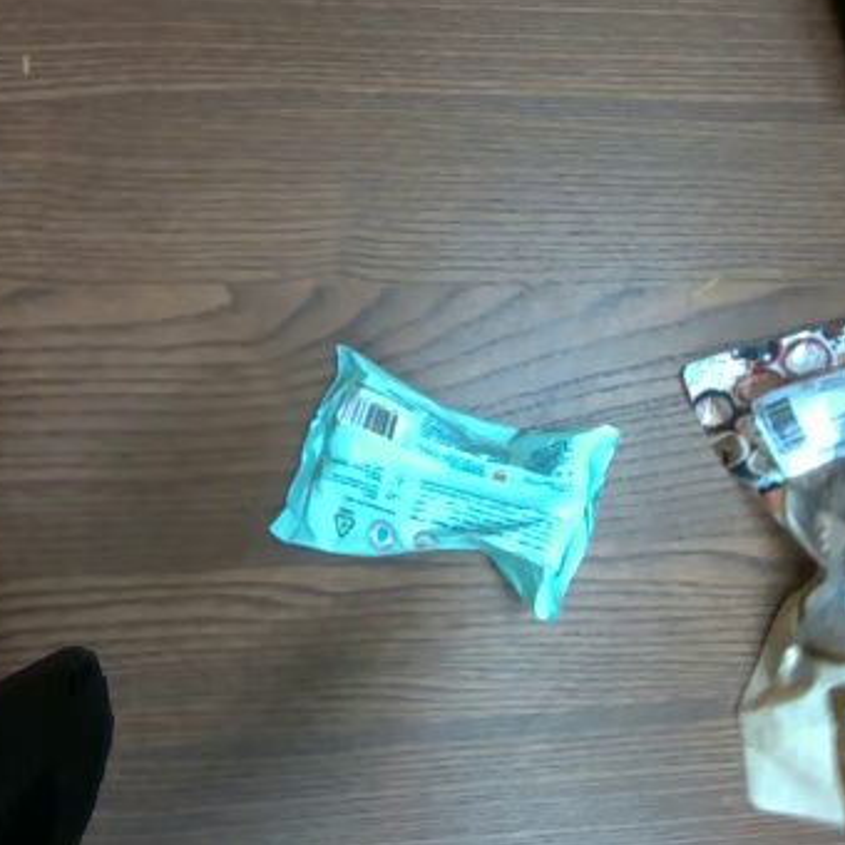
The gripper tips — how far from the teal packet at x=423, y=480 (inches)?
9.3 inches
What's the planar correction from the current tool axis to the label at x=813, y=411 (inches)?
5.5 inches to the right / 3.9 inches down
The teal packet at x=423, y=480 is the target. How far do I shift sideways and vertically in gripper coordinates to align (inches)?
1.6 inches to the left / 3.8 inches down
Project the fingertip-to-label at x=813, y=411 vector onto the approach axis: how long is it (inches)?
11.0 inches
